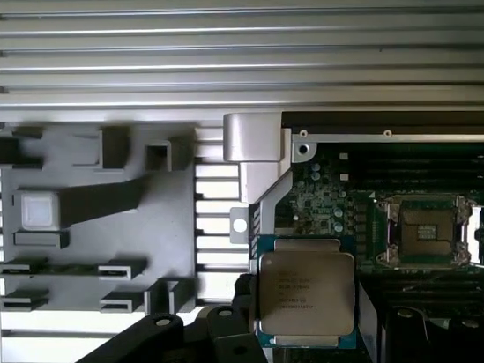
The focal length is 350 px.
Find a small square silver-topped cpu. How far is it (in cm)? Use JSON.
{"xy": [306, 286], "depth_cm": 13.9}
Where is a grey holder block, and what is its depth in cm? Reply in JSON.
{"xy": [116, 301], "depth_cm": 35.9}
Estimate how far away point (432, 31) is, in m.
0.374
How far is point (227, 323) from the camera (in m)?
0.098
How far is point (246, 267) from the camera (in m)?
0.381
